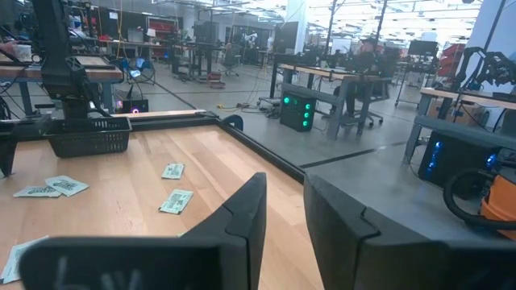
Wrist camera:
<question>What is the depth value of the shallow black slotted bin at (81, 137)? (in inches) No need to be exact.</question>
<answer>20 in</answer>
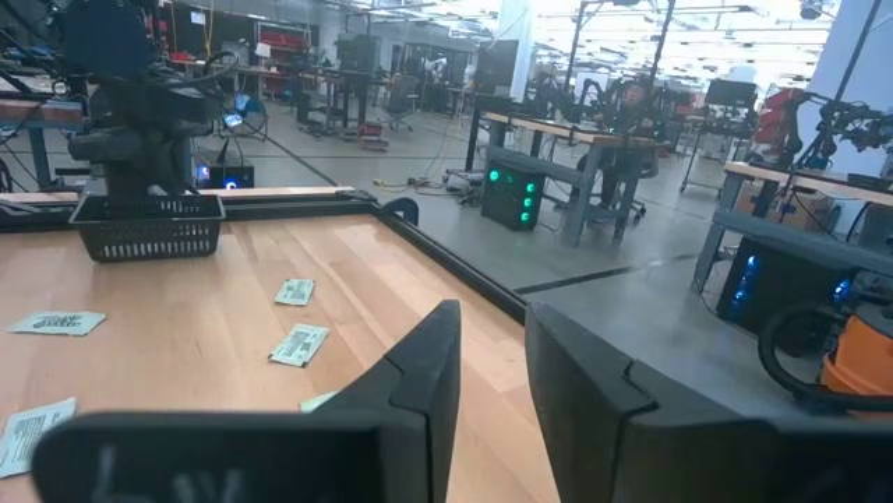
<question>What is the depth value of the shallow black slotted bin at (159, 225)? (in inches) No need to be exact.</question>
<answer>21 in</answer>
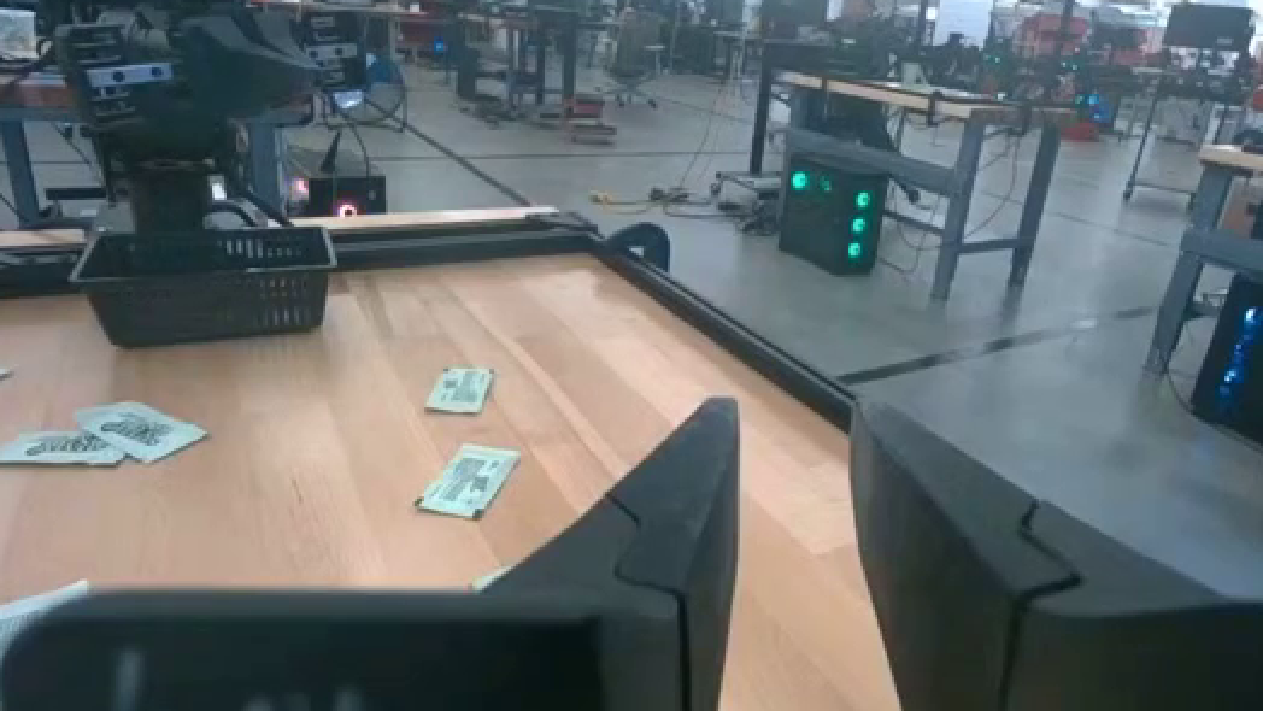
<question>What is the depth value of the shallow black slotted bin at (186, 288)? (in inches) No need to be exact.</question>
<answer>20 in</answer>
